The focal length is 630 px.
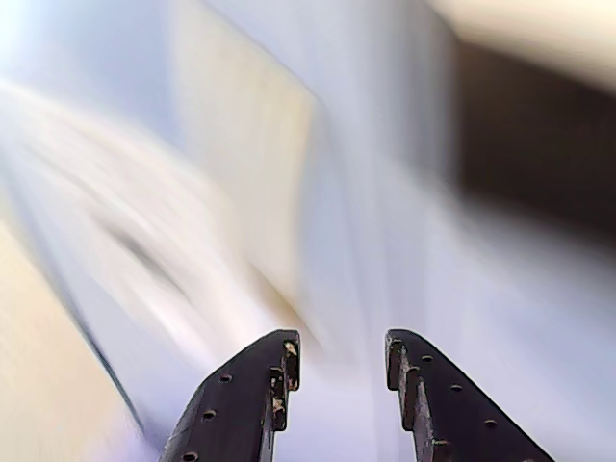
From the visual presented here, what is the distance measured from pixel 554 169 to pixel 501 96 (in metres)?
0.017

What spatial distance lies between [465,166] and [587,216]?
25mm

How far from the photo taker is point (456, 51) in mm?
108

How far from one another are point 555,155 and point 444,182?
25 millimetres

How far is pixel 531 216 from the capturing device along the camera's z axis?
0.403ft

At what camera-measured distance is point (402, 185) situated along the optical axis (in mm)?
136

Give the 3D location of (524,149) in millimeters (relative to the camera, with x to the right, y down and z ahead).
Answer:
(35, -14, 113)

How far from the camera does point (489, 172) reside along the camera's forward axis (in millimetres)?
121

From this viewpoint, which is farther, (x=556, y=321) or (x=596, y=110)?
(x=556, y=321)

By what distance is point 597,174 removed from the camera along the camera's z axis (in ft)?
0.356

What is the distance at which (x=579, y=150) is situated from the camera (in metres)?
0.107

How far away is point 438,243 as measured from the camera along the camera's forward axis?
0.466ft

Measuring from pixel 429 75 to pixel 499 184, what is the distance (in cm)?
2.6

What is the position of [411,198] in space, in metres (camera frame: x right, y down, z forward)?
(0.018, -0.006, 0.137)

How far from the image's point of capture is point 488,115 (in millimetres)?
113

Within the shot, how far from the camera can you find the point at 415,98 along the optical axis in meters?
0.119

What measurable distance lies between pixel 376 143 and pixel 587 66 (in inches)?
1.88

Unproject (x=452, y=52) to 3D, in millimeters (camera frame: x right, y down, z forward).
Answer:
(21, -30, 108)
